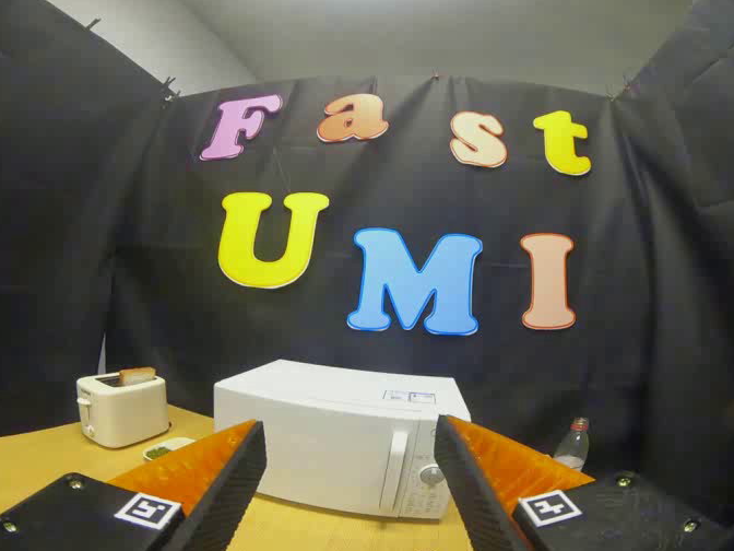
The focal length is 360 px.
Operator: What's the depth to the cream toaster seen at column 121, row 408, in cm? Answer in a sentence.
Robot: From where the picture was taken, the cream toaster seen at column 121, row 408 is about 57.1 cm away.
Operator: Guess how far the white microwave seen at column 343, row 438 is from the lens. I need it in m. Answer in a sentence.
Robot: The distance from the camera to the white microwave seen at column 343, row 438 is 0.457 m.
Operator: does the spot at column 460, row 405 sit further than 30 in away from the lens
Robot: No
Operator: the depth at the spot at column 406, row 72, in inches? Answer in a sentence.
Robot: Looking through the camera, the spot at column 406, row 72 is about 45.0 in away.
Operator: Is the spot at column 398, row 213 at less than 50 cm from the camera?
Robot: No
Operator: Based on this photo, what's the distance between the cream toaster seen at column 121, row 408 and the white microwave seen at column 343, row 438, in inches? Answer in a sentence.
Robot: The distance from the cream toaster seen at column 121, row 408 to the white microwave seen at column 343, row 438 is 19.5 in.
